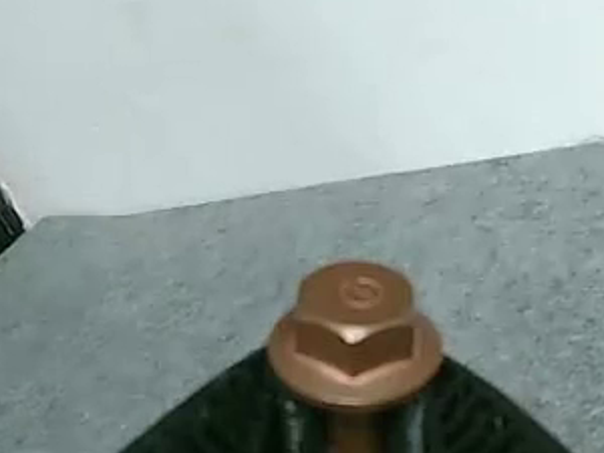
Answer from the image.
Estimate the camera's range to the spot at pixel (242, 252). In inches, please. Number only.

23.1

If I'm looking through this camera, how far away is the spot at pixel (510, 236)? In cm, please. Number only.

45.5

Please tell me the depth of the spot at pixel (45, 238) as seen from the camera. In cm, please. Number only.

78.5

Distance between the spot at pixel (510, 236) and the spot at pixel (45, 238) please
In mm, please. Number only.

457

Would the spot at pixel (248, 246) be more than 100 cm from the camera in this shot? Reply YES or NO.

NO

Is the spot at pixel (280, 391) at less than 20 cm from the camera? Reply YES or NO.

YES

